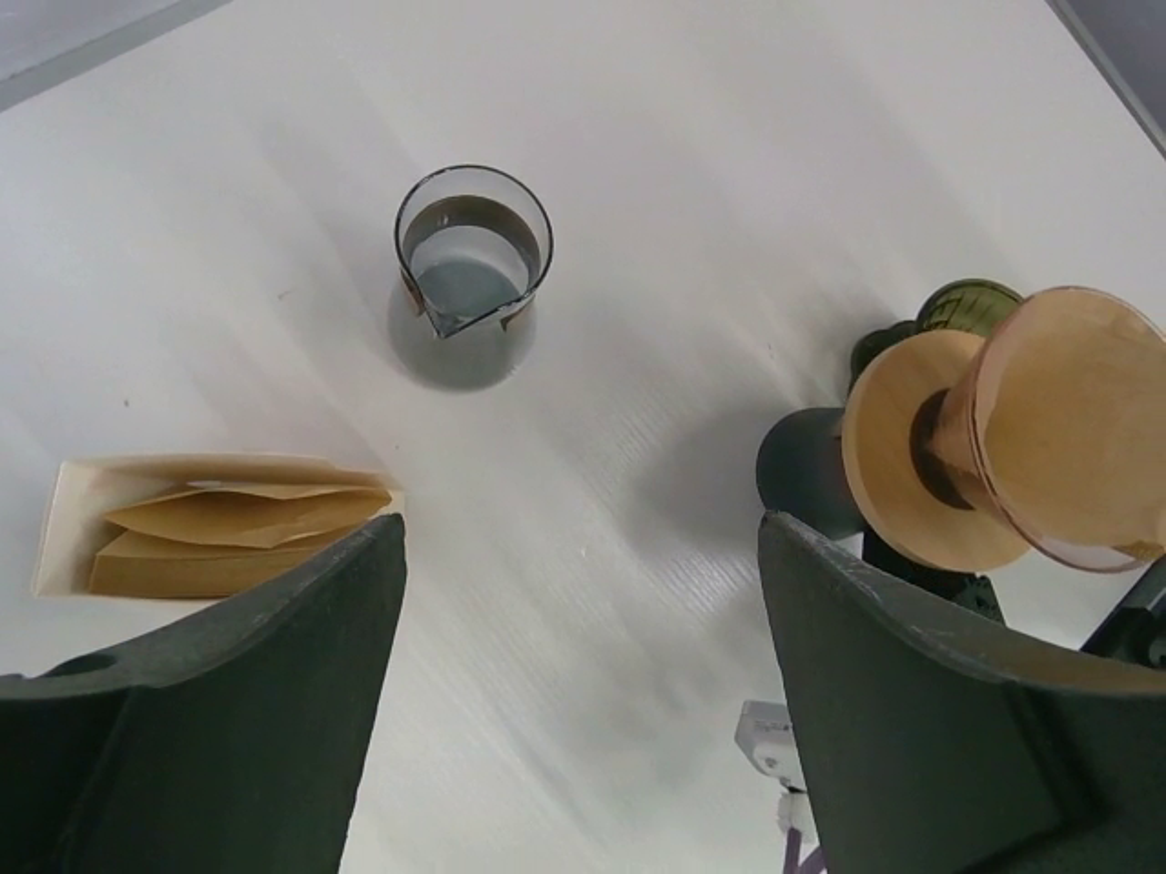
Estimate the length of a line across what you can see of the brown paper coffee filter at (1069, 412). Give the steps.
Actual size ≈ 10.1 cm
Endpoints: (1069, 288), (1069, 543)
Size in the image = 543 − 288 = 255 px
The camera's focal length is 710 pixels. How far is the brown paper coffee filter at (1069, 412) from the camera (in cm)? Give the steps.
Depth = focal length × actual size ÷ size in the image = 710 × 10.1 ÷ 255 = 28.1 cm
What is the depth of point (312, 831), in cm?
9.9
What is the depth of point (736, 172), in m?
0.51
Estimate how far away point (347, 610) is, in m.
0.11
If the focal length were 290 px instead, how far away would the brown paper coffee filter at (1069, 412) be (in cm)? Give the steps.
Depth = focal length × actual size ÷ size in the image = 290 × 10.1 ÷ 255 = 11.5 cm
